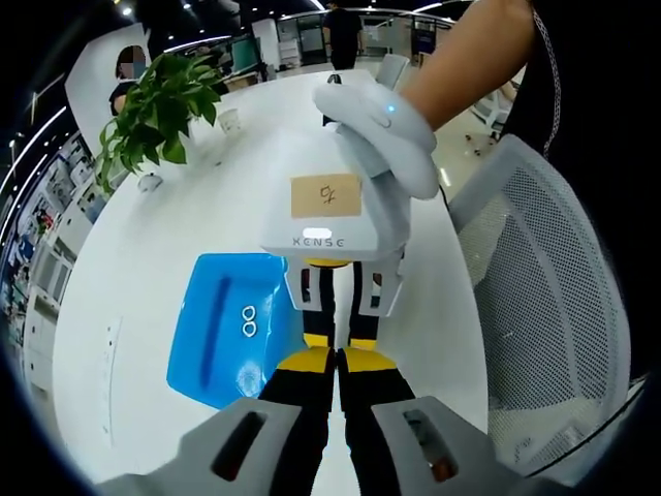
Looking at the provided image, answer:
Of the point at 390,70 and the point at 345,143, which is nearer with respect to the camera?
the point at 345,143

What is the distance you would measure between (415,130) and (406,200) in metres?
0.035

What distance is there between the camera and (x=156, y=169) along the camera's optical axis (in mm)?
443

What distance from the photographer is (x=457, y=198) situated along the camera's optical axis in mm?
295

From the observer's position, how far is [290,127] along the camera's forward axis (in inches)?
21.00

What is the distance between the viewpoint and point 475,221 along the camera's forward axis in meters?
0.281

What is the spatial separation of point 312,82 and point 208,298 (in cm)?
118.3

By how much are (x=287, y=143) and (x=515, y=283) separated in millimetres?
316

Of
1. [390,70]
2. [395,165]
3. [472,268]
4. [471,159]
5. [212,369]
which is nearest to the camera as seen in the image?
[395,165]

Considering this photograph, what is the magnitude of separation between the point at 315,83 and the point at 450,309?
3.837 feet

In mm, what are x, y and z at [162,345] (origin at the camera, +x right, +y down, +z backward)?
(-247, 139, -216)

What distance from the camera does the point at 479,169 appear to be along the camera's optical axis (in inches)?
9.77

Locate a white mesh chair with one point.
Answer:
(548, 311)

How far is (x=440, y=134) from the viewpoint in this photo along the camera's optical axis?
188.8 centimetres

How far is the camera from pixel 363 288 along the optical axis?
0.152 meters

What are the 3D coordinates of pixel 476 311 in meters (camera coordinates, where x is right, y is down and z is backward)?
(0.170, 0.075, -0.215)

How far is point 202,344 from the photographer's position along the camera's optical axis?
0.210 m

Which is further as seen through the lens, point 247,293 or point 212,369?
point 247,293
